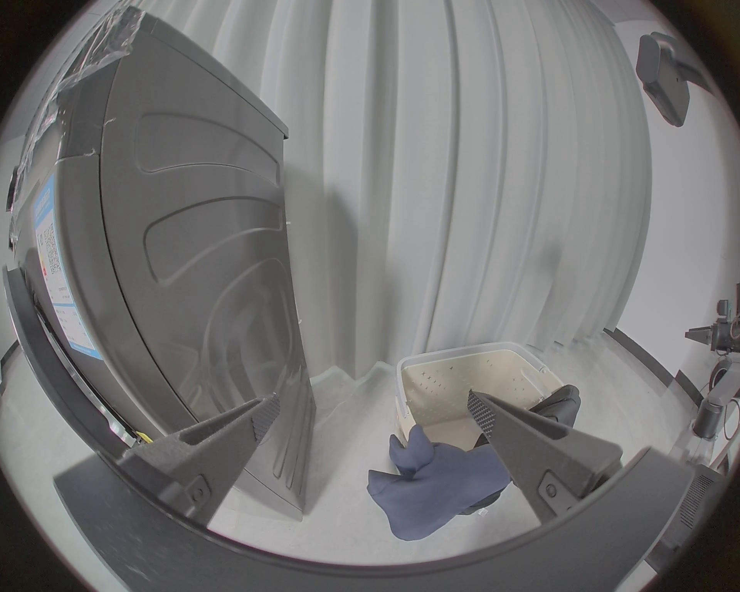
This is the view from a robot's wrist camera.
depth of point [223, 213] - 7.0 in
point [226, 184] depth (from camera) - 6.9 in
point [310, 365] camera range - 29.2 in
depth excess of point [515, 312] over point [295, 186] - 12.8 in
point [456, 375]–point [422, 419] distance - 8.2 in
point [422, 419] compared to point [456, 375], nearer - point [456, 375]
